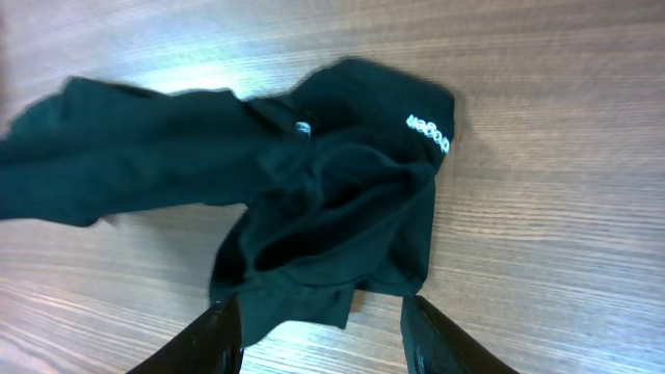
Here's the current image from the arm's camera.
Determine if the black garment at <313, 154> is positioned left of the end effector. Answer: yes
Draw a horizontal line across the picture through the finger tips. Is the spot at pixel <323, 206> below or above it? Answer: above
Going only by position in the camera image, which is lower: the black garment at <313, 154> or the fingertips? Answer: the fingertips
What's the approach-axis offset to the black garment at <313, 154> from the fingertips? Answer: 7.5 in
